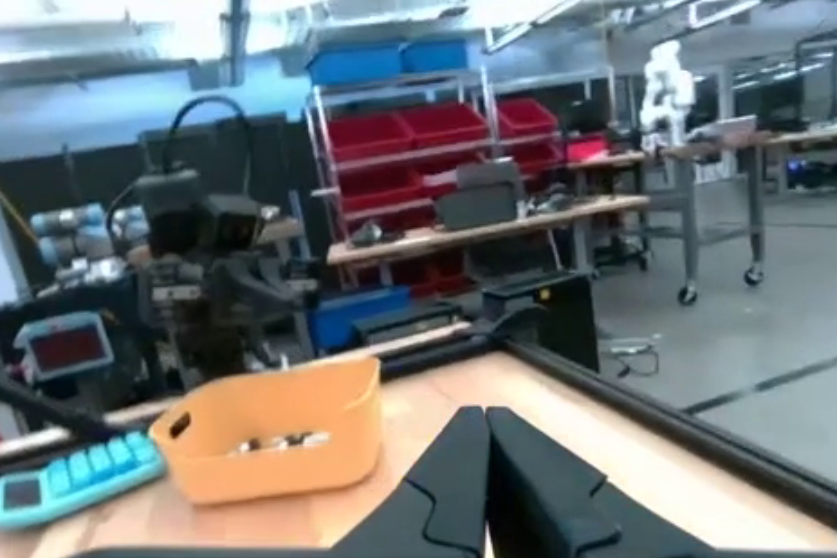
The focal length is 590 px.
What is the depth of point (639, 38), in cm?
458.4
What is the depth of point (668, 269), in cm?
402.5
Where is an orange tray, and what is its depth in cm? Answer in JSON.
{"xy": [312, 403], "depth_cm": 59.7}
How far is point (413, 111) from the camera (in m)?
3.235
